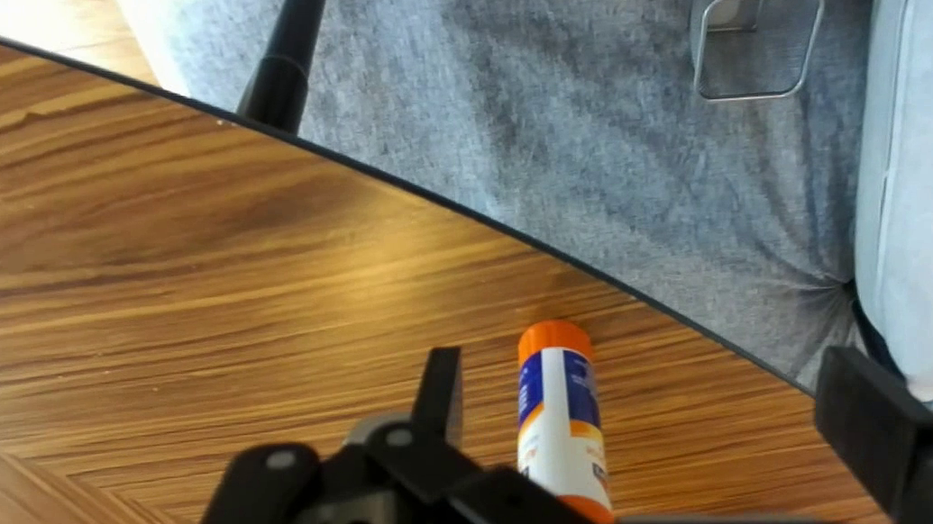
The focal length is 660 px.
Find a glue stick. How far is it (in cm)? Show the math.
Location: (559, 436)
Endpoints: (519, 429), (600, 419)
Apparent size = sqrt((600 - 519)**2 + (429 - 419)**2) = 82 px
True size ~ 2.5 cm
Distance = focal length * true size / apparent size = 660 * 2.5 / 82 = 20.1 cm
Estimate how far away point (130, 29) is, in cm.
71.6
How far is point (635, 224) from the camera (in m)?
0.76
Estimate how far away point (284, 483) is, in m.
0.10
